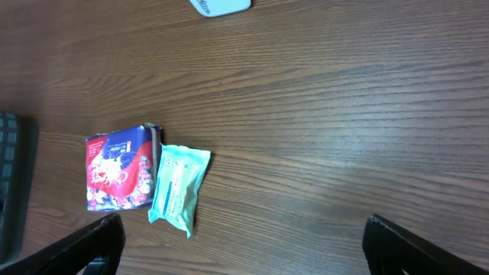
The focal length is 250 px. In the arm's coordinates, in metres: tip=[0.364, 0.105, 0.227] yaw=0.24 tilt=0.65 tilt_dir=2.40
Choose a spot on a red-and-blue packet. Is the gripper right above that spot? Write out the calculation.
Red-and-blue packet: pixel (123, 151)
Spot straight below the gripper: (315, 181)
Offset right in the picture ≈ -0.276 m
Offset up in the picture ≈ 0.037 m
Picture right, in the arm's axes = (cos(yaw), sin(yaw)) = (cos(0.24), sin(0.24)) = (0.971, 0.238)
Picture up, in the arm's axes = (-sin(yaw), cos(yaw)) = (-0.238, 0.971)
Move = offset right × picture right + offset up × picture up = -0.276 × (0.971, 0.238) + 0.037 × (-0.238, 0.971) = (-0.277, -0.030) m
Target = tip + move = (0.364, 0.105) + (-0.277, -0.030) = (0.087, 0.075) m
Distance to move = √((-0.277)² + (-0.030)²) = 0.279 m
Lined up (within 0.02 m)? 0.279 ≥ 0.02, so no
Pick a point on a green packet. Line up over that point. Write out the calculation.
Green packet: pixel (184, 161)
Spot straight below the gripper: (315, 181)
Offset right in the picture ≈ -0.186 m
Offset up in the picture ≈ 0.023 m
Picture right, in the arm's axes = (cos(yaw), sin(yaw)) = (cos(0.24), sin(0.24)) = (0.971, 0.238)
Picture up, in the arm's axes = (-sin(yaw), cos(yaw)) = (-0.238, 0.971)
Move = offset right × picture right + offset up × picture up = -0.186 × (0.971, 0.238) + 0.023 × (-0.238, 0.971) = (-0.186, -0.022) m
Target = tip + move = (0.364, 0.105) + (-0.186, -0.022) = (0.178, 0.083) m
Distance to move = √((-0.186)² + (-0.022)²) = 0.187 m
Lined up already (within 0.02 m)? 0.187 ≥ 0.02, so no
